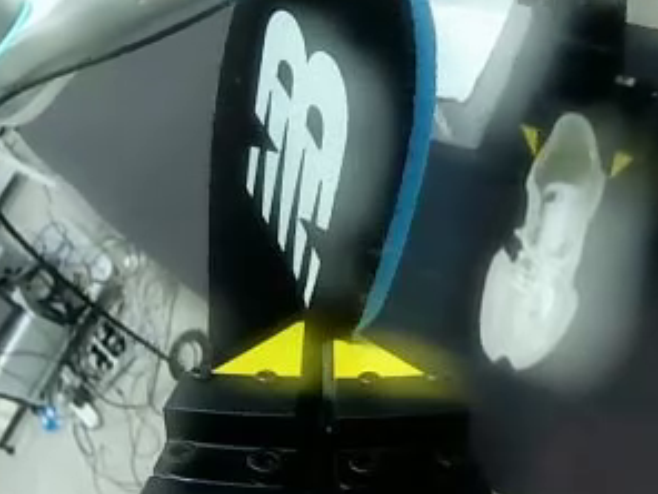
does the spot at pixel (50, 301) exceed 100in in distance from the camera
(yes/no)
No
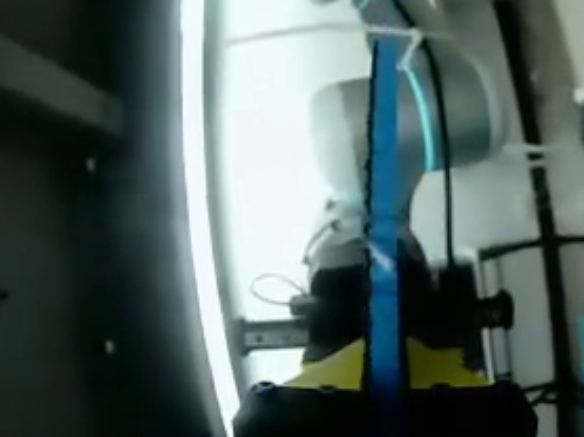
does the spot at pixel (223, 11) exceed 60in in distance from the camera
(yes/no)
Yes
